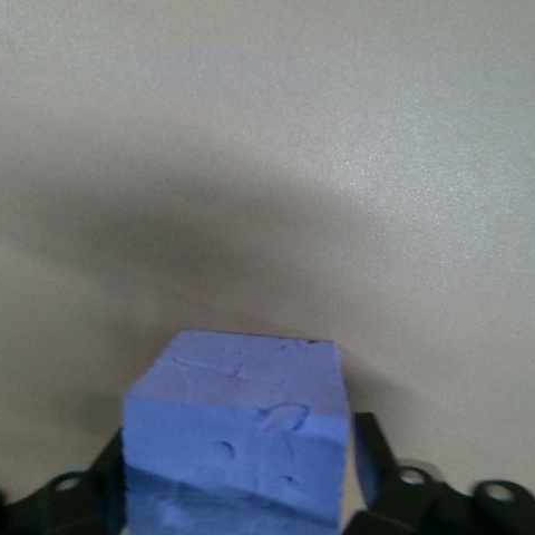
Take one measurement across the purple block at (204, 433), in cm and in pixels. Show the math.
Real size ≈ 6.1 cm
Endpoints: (123, 433), (348, 433)
Size in the image = 348 − 123 = 225 px
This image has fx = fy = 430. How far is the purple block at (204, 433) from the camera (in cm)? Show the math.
Depth = focal length × real size ÷ size in the image = 430 × 6.1 ÷ 225 = 11.7 cm
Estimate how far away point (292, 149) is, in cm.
15.6
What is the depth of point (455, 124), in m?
0.15
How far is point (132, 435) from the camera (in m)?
0.12
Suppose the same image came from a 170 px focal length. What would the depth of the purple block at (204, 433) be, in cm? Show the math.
Depth = focal length × real size ÷ size in the image = 170 × 6.1 ÷ 225 = 4.6 cm
